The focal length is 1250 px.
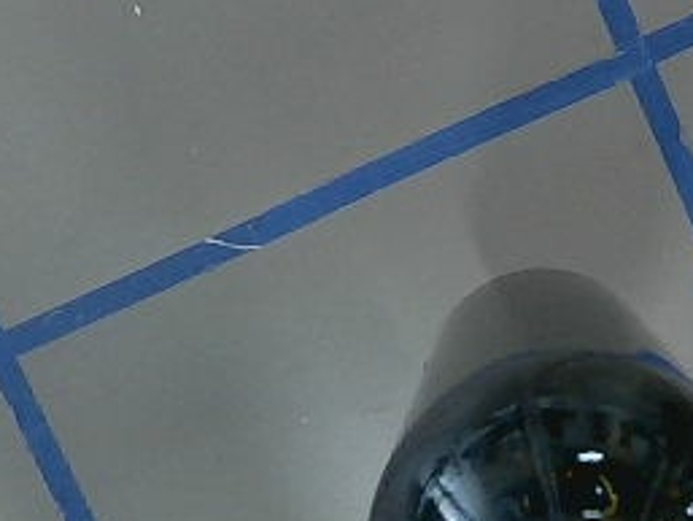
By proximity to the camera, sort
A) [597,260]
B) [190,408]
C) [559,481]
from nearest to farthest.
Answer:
[559,481]
[597,260]
[190,408]

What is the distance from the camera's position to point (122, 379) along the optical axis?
0.449 m

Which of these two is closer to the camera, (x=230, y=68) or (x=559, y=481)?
(x=559, y=481)

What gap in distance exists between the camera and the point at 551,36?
0.412 m

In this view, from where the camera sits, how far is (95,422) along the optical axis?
1.484ft

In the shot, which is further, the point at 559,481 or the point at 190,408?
the point at 190,408

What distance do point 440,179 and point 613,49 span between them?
73 millimetres

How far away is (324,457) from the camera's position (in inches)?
17.38

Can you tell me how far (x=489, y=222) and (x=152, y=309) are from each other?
12.0 centimetres

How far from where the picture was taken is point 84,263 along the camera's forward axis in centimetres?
44.6

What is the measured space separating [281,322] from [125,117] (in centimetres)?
8.7

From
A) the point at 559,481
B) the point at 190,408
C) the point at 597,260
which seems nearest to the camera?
the point at 559,481

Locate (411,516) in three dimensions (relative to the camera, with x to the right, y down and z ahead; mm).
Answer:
(11, 44, 216)

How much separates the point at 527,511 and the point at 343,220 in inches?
9.37

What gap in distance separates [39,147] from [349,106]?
0.107 meters

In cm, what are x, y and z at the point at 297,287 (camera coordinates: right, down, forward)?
(-1.6, 0.9, 43.6)

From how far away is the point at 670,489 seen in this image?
20.2 cm

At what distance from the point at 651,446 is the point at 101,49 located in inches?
11.22

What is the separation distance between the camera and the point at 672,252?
1.360ft

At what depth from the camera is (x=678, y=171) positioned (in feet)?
1.348

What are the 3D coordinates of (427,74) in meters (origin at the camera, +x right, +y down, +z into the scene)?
(0.027, -0.063, 0.420)

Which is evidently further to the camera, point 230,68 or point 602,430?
point 230,68

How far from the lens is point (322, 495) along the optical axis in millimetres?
443
